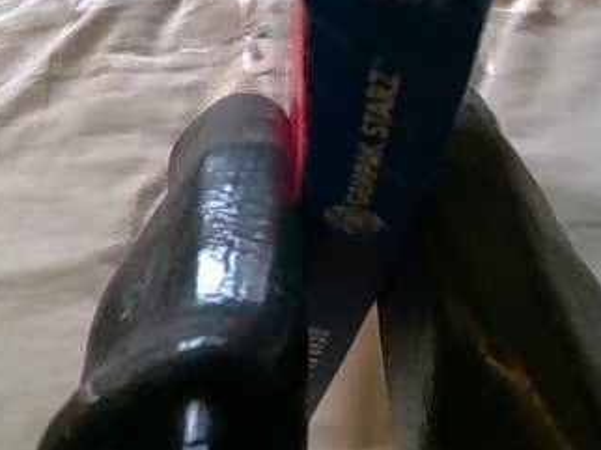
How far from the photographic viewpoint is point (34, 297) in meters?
0.334

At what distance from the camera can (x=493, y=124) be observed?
77mm

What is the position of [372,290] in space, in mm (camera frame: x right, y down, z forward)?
(7, 7, 79)

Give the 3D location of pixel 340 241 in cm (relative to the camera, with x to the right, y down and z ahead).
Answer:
(0.4, 0.2, 7.1)

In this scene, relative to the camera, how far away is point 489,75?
311 millimetres

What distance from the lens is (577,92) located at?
0.295 m

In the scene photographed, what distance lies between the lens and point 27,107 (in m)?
0.385

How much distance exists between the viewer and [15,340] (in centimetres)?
32.7

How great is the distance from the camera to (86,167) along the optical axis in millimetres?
356

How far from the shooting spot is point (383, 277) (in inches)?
3.01

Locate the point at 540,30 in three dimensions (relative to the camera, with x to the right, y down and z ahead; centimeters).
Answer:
(10.2, -8.3, 31.3)

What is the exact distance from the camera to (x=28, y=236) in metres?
0.349
